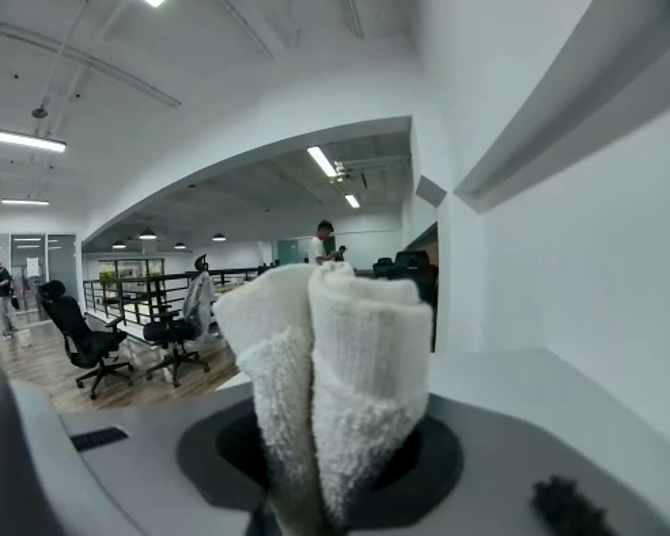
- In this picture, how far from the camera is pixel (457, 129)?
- 35.9 in
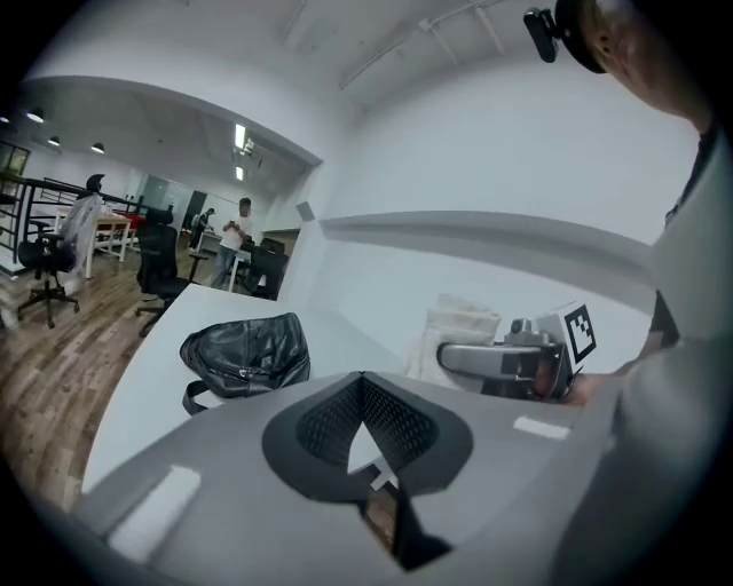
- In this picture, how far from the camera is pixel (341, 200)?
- 56.3 in
